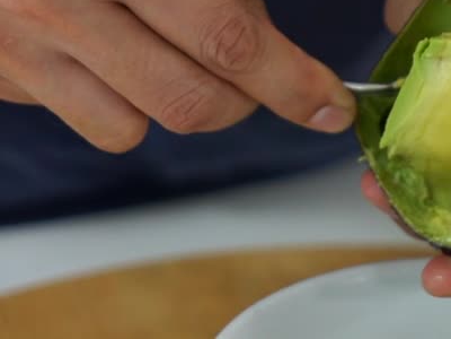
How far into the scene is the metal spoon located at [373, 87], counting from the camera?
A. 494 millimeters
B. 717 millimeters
A.
